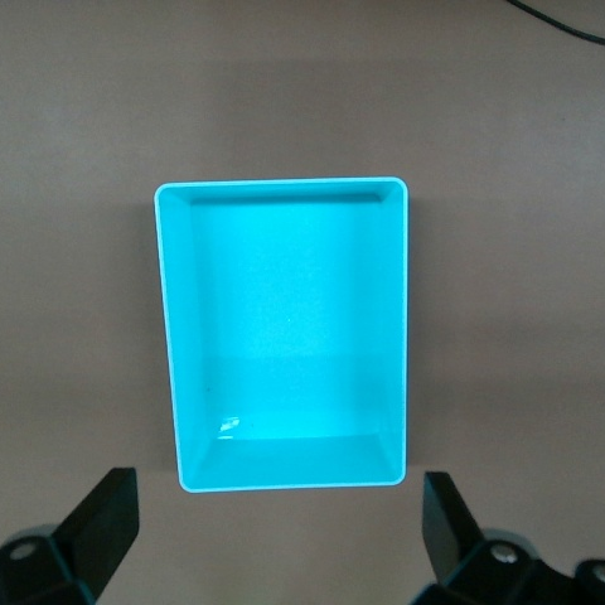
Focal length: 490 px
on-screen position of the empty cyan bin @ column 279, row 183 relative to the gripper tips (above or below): above
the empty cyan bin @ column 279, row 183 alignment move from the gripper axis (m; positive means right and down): -0.02, -0.14
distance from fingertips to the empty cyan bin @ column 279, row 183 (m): 0.34
